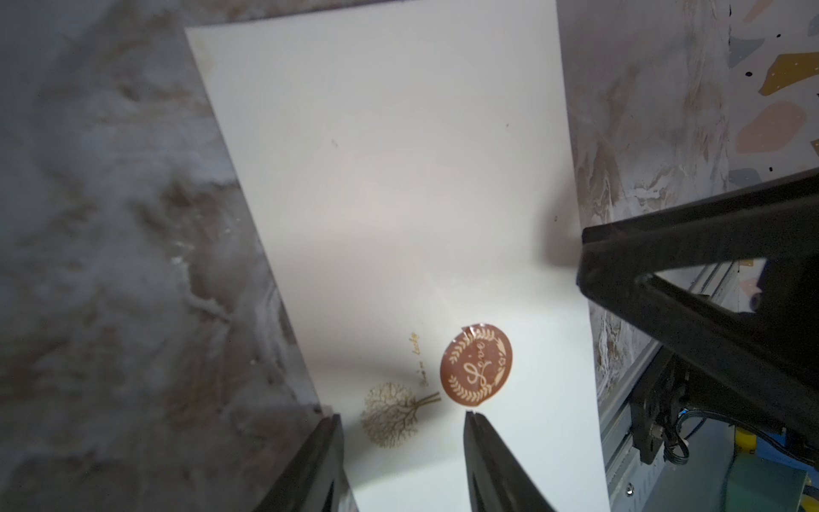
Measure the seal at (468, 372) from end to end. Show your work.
Real size ≈ 3.4 cm
Edge pixels: (449, 396), (503, 332)
Size in the image = √((503 − 449)² + (396 − 332)²) = 84 px
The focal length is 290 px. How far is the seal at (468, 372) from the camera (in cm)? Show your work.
Depth = focal length × real size / size in the image = 290 × 3.4 / 84 = 11.7 cm
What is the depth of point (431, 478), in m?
0.118
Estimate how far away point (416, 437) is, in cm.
11.2
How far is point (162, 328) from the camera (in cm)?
7.1
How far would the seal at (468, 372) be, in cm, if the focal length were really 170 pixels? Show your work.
Depth = focal length × real size / size in the image = 170 × 3.4 / 84 = 6.9 cm
